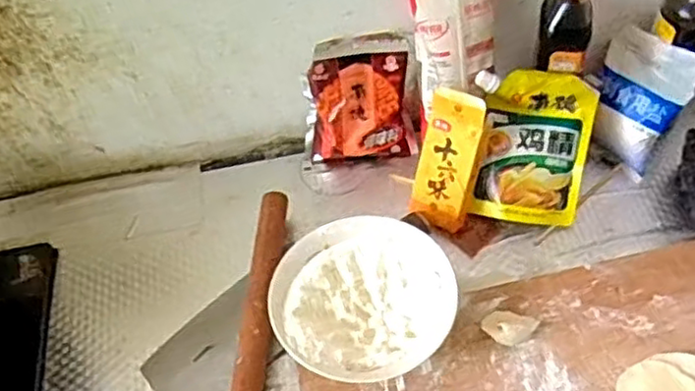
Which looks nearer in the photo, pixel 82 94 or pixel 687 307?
pixel 687 307

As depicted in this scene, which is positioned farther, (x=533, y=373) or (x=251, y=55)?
(x=251, y=55)

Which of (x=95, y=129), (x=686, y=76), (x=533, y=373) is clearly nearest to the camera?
(x=533, y=373)

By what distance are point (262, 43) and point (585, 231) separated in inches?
15.82

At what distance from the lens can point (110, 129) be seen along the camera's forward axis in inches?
30.93

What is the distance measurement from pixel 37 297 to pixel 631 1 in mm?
708

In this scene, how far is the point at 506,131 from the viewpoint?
0.723 m

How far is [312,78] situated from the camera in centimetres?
75.7

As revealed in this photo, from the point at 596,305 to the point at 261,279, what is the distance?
334mm

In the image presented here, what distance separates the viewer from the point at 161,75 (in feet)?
2.393

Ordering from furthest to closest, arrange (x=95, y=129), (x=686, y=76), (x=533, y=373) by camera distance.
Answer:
(x=95, y=129)
(x=686, y=76)
(x=533, y=373)

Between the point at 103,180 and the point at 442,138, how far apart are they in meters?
0.422

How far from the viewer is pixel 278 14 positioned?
0.693 metres

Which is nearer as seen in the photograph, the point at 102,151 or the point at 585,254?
the point at 585,254

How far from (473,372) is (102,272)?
1.374 feet

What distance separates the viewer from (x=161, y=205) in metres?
0.811

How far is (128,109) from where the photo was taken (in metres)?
0.762

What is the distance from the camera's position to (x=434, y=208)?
735 millimetres

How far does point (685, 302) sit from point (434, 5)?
0.381 m

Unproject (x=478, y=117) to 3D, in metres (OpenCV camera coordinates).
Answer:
(0.130, -0.077, 0.674)

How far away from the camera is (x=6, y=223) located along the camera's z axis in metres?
0.814

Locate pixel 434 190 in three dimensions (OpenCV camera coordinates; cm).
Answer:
(9.4, -0.6, 72.8)

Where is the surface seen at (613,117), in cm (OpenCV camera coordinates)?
(30.0, -8.8, 75.6)
